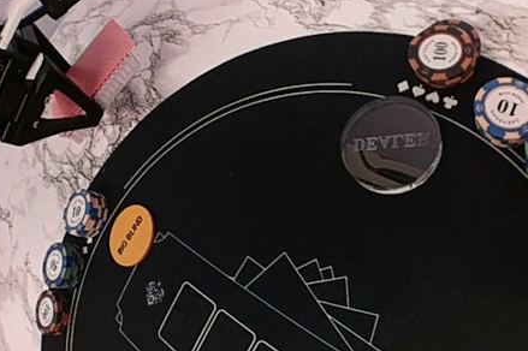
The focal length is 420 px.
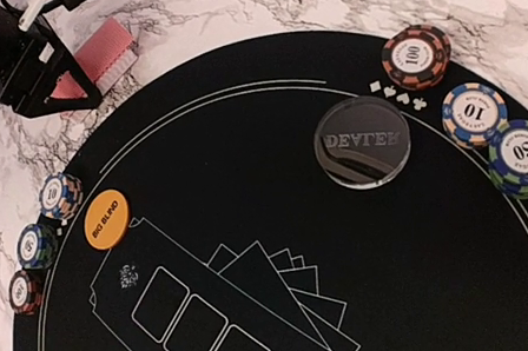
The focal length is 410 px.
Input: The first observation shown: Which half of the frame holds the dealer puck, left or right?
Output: right
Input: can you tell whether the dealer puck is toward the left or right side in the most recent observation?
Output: right
